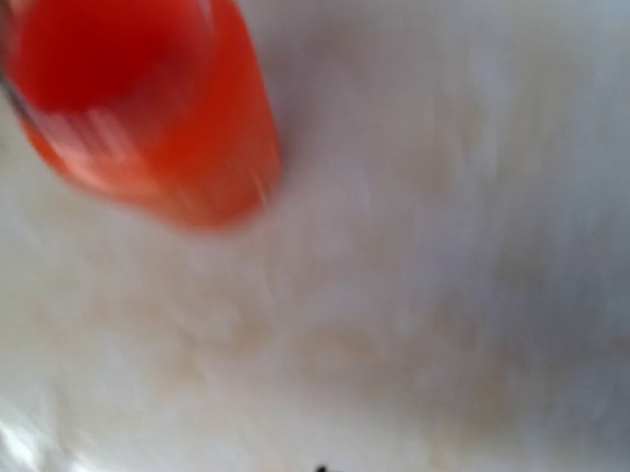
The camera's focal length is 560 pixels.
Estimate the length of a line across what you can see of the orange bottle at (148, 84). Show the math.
Real size ≈ 4.7 cm
Endpoints: (22, 121), (254, 55)
Size in the image = √((254 − 22)² + (121 − 55)²) = 241 px
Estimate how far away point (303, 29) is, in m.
0.20
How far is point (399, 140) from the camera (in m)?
0.19
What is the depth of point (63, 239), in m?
0.20
